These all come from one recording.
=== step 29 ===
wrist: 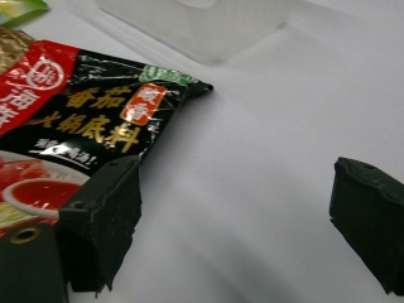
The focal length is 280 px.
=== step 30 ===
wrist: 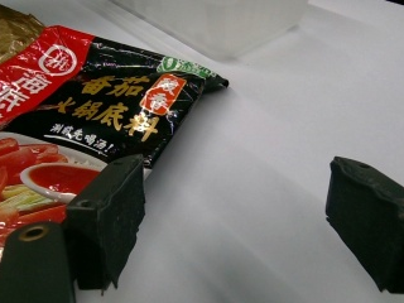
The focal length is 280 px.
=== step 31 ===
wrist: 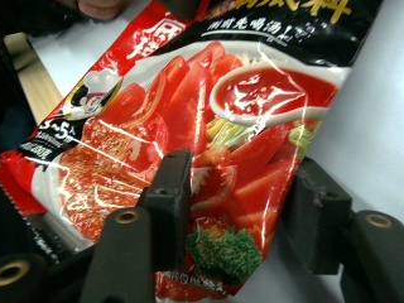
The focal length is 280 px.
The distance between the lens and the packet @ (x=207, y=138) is 9.3 centimetres.
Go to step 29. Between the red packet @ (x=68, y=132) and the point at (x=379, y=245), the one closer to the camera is the point at (x=379, y=245).
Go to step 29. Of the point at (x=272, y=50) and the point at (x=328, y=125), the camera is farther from the point at (x=272, y=50).
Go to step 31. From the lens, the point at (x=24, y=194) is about 14.1 centimetres away.
